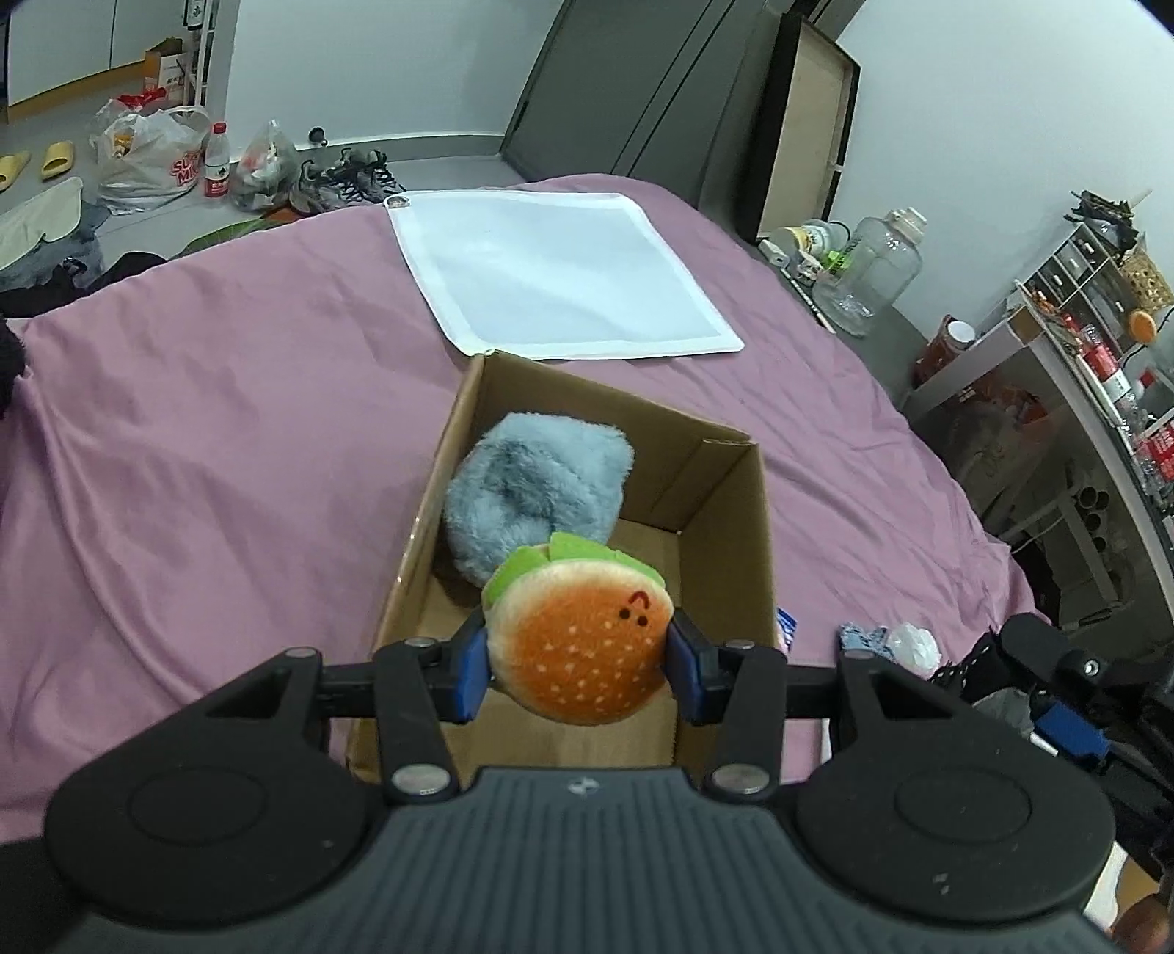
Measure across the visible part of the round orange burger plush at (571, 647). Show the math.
Real size: about 4.6 cm
Edge pixels: (561, 723), (586, 539)
Size in the image = sqrt((586 - 561)^2 + (723 - 539)^2) = 186 px
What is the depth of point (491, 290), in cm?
41.5
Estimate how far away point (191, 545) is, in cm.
23.5
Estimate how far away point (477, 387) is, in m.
0.261
